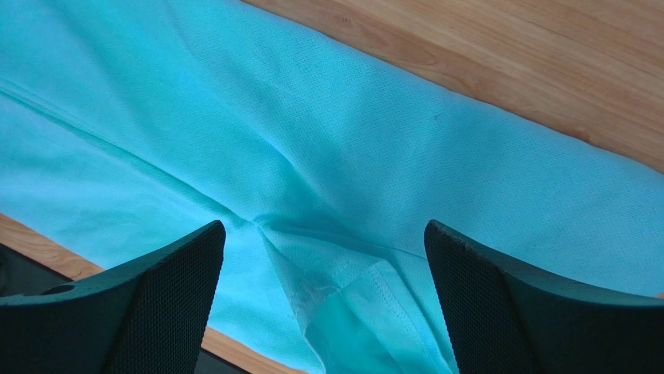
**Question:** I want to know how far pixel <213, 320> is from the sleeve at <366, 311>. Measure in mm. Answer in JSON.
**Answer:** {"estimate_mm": 123}

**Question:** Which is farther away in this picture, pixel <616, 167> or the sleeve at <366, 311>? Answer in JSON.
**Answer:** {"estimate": "sleeve at <366, 311>"}

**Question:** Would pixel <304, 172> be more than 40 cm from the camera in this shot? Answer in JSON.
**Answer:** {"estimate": false}

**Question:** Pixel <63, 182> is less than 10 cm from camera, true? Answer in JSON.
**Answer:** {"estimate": false}

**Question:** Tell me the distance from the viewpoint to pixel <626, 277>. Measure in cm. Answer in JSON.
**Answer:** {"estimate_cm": 18.4}

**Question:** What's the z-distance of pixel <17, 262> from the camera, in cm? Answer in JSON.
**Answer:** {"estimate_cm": 28.6}

